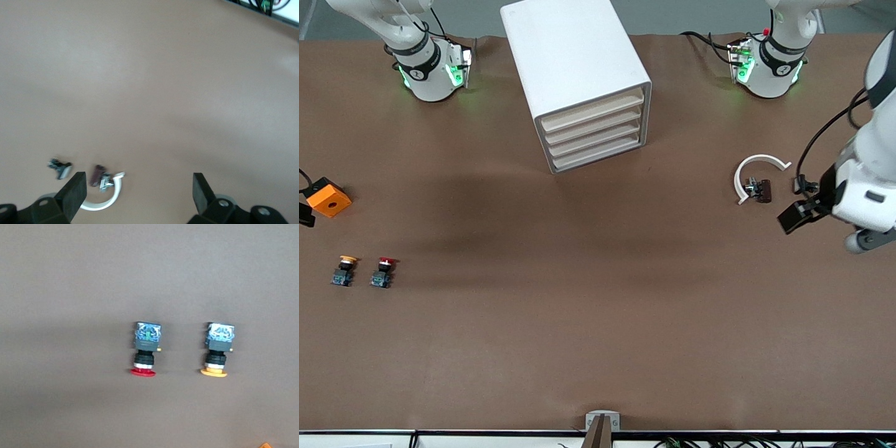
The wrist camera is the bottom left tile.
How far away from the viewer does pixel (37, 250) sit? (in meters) 0.477m
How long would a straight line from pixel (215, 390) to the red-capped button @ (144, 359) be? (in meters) 0.125m
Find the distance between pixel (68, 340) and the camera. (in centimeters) 49.4cm
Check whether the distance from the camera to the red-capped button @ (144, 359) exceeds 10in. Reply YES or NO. YES
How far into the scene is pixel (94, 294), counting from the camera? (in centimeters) 48.6cm
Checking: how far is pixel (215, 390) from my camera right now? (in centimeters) 50.4cm
